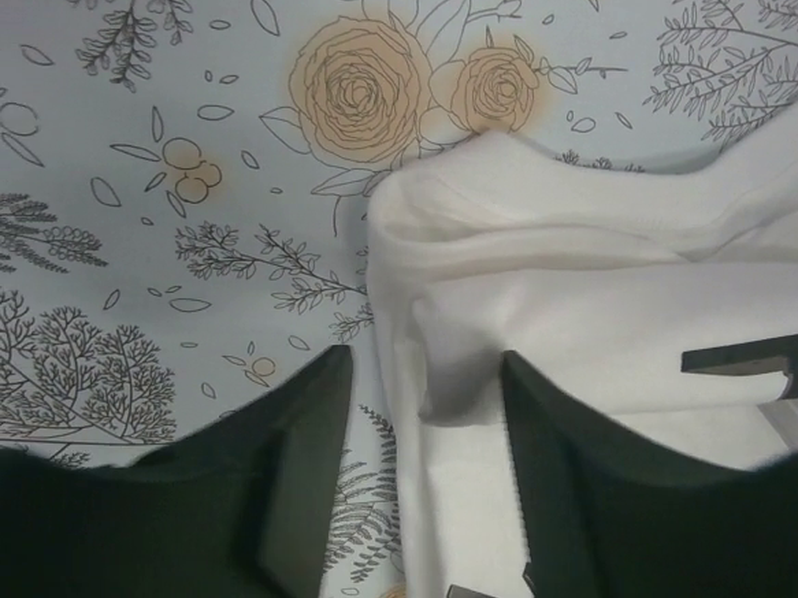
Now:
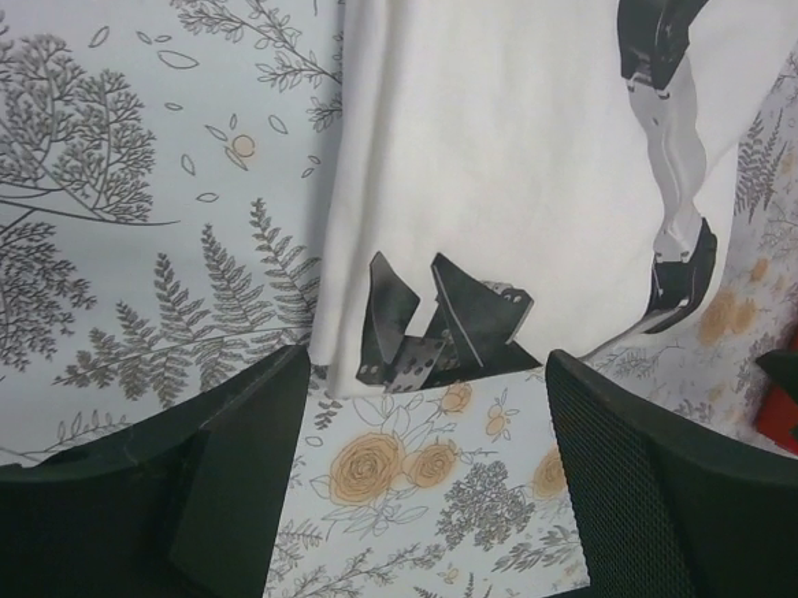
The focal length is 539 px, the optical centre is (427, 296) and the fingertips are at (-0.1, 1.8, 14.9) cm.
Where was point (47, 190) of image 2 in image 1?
[79, 428]
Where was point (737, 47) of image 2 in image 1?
out of view
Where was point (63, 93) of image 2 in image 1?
[84, 351]
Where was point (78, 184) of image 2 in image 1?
[106, 419]
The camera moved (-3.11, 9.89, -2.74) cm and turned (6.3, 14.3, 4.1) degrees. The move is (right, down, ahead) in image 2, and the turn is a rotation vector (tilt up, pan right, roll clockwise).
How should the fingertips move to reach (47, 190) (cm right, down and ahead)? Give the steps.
Match in image 1: (79, 428)
Lens distortion: small
Without the rotation = (79, 428) rotated by (-6.3, -14.3, -4.1) degrees = (-160, 571)
Shift in y = 571 - 190 = 381 px
Pixels from centre = 571 - 296 = 275 px
Depth = (focal length * move down - pixels from centre * move ahead) / shift = (539 * 9.89 - 275 * (-2.74)) / 381 = (5330.71 - (-753.5)) / 381 = 6084.21 / 381 = 16.0 cm
Right of the camera: about -11.5 cm
Down from the camera: about -3.2 cm
From the fingertips = (right, down, depth) - fingertips = (-11.5, -3.2, 16.0) - (-0.1, 1.8, 14.9) = (-11.4, -5.0, 1.1) cm
Would closing now pinch that exact spot? no
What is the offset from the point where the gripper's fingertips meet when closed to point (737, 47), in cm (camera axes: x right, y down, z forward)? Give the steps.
Match in image 1: out of view, so can't triangulate
Depth by eye: about 26.5 cm
Right of the camera: about 15.5 cm
Down from the camera: about -12.5 cm
From the fingertips = (right, down, depth) - fingertips = (15.5, -12.5, 26.5) - (-0.1, 1.8, 14.9) = (15.6, -14.3, 11.6) cm
Would closing now pinch that exact spot? no
